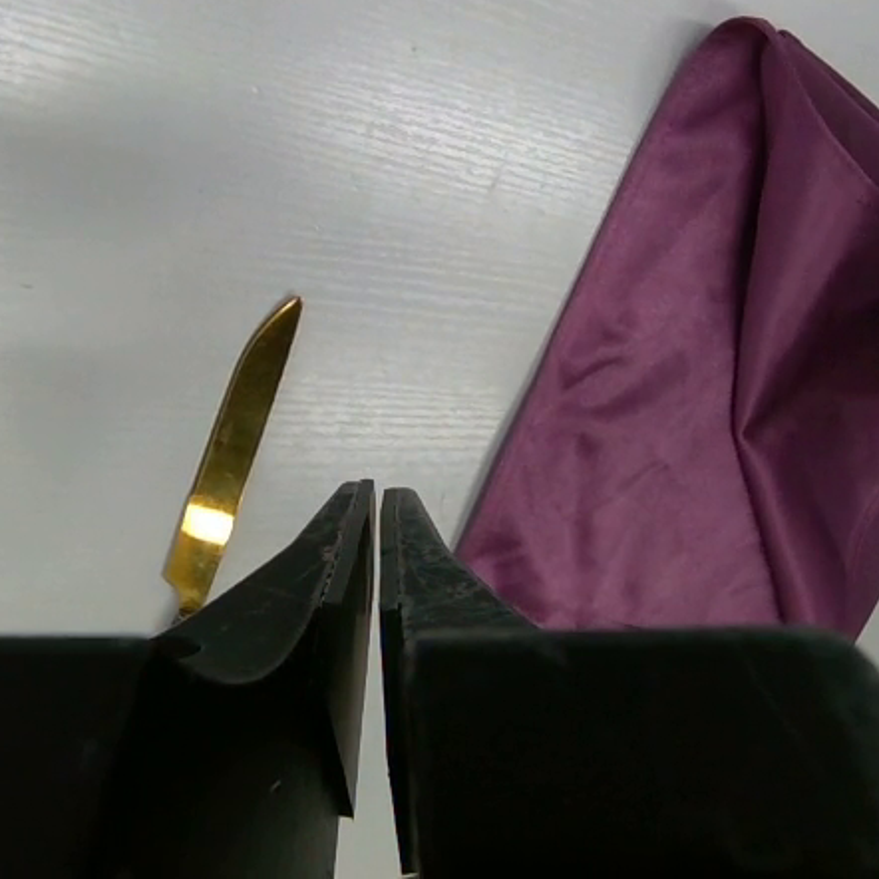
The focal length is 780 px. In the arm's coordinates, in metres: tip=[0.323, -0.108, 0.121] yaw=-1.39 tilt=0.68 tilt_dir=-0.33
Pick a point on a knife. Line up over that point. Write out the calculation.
Knife: at (205, 529)
Spot straight below the gripper: (261, 365)
Error right in the picture ≈ -0.022 m
Error up in the picture ≈ -0.055 m
Picture right, in the arm's axes = (cos(yaw), sin(yaw)) = (cos(-1.39), sin(-1.39)) = (0.180, -0.984)
Picture up, in the arm's axes = (-sin(yaw), cos(yaw)) = (0.984, 0.180)
Move = error right * picture right + error up * picture up = -0.022 * (0.180, -0.984) + (-0.055) * (0.984, 0.180) = (-0.058, 0.012) m
Goal = tip + move = (0.323, -0.108) + (-0.058, 0.012) = (0.265, -0.096) m
Length of the move = sqrt((-0.058)^2 + 0.012^2) = 0.059 m
Lined up before moving (within 0.02 m)? 0.059 >= 0.02, so no
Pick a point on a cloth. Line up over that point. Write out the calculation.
Cloth: at (752, 412)
Spot straight below the gripper: (261, 365)
Error right in the picture ≈ 0.209 m
Error up in the picture ≈ -0.043 m
Picture right, in the arm's axes = (cos(yaw), sin(yaw)) = (cos(-1.39), sin(-1.39)) = (0.180, -0.984)
Picture up, in the arm's axes = (-sin(yaw), cos(yaw)) = (0.984, 0.180)
Move = error right * picture right + error up * picture up = 0.209 * (0.180, -0.984) + (-0.043) * (0.984, 0.180) = (-0.005, -0.213) m
Goal = tip + move = (0.323, -0.108) + (-0.005, -0.213) = (0.318, -0.321) m
Length of the move = sqrt((-0.005)^2 + (-0.213)^2) = 0.213 m
Lined up before moving (within 0.02 m)? 0.213 >= 0.02, so no
